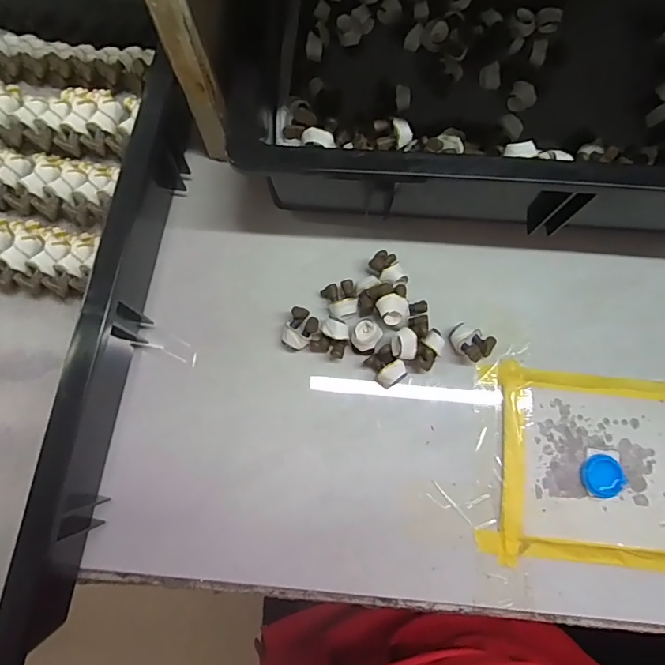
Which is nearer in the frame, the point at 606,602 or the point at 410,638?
the point at 606,602

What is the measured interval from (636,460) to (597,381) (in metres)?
0.063

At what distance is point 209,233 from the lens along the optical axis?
38.3 centimetres

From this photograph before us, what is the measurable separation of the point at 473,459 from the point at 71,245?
1.041 ft

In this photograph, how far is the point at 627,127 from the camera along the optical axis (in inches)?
15.16

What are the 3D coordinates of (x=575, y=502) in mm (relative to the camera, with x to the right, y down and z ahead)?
(177, 124, 342)

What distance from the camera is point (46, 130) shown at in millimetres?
320

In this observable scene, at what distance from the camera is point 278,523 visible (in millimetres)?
344

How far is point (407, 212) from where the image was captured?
38.5 centimetres

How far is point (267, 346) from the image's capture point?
36.3 cm

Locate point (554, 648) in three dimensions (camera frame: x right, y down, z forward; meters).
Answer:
(0.191, 0.272, 0.404)

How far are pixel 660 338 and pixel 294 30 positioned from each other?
1.223 ft

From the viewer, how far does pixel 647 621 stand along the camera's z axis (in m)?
0.332

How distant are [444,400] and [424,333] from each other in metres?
0.056

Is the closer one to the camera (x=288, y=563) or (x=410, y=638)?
(x=288, y=563)

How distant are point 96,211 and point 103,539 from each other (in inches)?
8.83

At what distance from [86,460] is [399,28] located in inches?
16.41

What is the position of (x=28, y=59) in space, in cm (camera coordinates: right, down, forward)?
(-21.2, -19.0, 32.7)

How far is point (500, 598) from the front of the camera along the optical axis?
0.329 m

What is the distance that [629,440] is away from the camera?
35.2 cm
